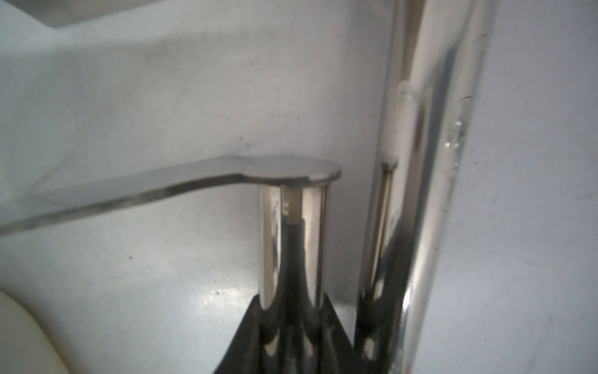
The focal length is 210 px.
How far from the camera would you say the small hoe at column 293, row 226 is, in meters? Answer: Approx. 0.070 meters.
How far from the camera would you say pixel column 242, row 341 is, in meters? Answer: Approx. 0.068 meters.
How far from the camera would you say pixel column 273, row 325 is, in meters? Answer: Approx. 0.072 meters.
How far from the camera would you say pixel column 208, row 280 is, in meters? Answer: Approx. 0.096 meters.
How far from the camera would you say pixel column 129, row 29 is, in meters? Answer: Approx. 0.074 meters.
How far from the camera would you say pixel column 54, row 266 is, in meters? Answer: Approx. 0.098 meters.
